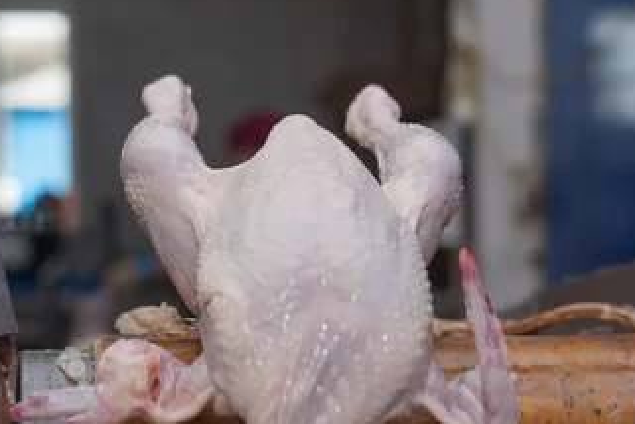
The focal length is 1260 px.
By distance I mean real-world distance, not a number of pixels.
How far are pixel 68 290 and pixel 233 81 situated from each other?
286 cm

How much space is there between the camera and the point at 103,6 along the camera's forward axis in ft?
33.6

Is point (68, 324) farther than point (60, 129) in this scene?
No

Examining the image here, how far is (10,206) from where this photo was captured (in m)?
9.98

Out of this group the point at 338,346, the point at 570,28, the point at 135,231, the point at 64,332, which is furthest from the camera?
the point at 135,231

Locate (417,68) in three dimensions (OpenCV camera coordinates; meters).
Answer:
(0.59, -0.85, 7.44)

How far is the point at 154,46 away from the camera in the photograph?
10348mm

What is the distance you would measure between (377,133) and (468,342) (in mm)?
254

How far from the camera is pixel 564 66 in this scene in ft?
17.8

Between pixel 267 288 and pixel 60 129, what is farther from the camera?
pixel 60 129

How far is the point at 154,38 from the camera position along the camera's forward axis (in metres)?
10.4

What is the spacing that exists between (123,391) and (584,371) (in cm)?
45

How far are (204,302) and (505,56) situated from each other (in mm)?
4770

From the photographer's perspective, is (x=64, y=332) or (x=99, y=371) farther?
(x=64, y=332)

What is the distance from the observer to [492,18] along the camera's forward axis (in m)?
5.66

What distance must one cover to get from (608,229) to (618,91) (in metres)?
0.54

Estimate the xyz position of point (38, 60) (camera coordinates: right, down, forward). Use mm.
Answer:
(-2280, -1240, 10299)

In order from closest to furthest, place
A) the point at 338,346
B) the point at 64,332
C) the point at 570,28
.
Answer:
the point at 338,346
the point at 570,28
the point at 64,332

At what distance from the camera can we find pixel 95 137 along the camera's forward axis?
1015cm

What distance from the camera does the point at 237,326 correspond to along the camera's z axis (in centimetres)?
102

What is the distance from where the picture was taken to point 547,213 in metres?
5.66

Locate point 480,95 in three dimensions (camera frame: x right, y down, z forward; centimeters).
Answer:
(73, -52, 565)

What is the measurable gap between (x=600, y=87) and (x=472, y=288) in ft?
13.8
